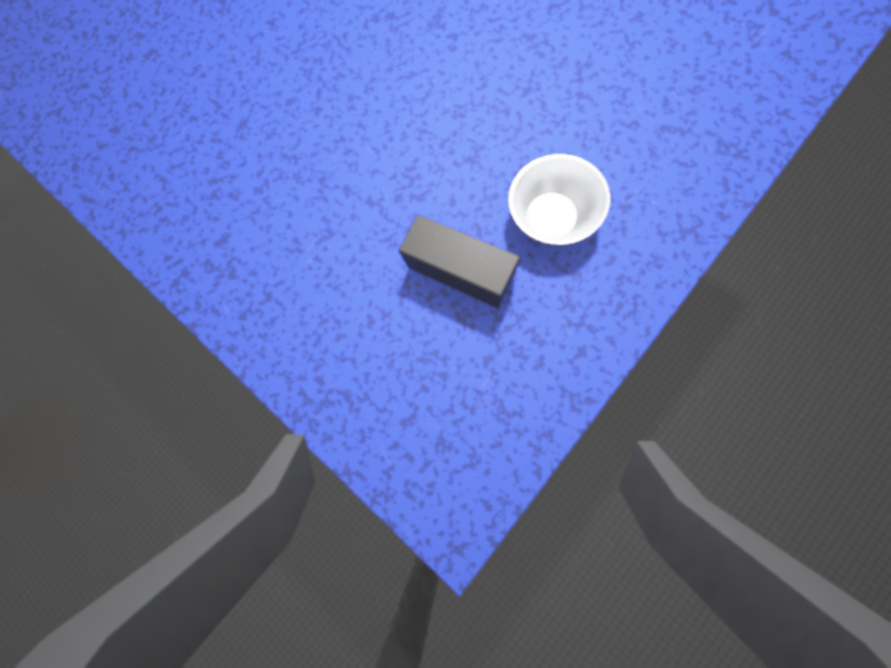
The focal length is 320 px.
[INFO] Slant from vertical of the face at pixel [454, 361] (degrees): 90
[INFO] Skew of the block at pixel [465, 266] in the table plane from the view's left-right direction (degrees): 27
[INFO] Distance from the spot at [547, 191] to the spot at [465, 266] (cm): 15.8
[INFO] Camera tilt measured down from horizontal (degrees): 78
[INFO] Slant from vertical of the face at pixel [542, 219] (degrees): 90
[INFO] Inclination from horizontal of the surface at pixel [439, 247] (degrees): 0
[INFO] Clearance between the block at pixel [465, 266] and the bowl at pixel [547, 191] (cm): 3.2
